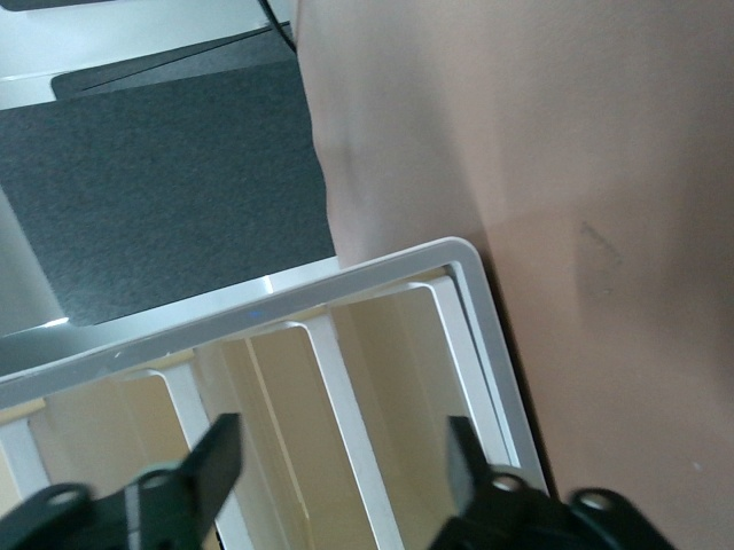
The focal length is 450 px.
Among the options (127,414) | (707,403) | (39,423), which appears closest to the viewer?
(707,403)

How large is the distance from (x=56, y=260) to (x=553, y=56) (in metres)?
2.792

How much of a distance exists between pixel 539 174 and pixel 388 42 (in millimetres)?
157

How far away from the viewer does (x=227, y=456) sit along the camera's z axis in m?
0.142

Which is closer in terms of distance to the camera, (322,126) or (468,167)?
(468,167)

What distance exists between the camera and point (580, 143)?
146 millimetres

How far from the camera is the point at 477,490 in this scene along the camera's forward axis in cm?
11.1

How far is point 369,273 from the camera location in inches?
8.37

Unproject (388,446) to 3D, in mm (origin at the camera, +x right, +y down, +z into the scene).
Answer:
(10, 94, 251)

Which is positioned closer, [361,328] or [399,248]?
[361,328]

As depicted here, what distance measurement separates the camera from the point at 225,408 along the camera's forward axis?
0.700ft

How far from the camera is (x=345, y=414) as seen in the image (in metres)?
0.213

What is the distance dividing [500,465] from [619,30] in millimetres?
200

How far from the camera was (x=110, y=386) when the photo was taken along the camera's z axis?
0.216 m

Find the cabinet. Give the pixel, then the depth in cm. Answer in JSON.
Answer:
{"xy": [379, 344], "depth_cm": 24.9}

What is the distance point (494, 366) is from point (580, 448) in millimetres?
52

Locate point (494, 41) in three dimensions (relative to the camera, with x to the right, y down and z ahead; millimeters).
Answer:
(49, -94, 174)

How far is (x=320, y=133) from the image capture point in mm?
539
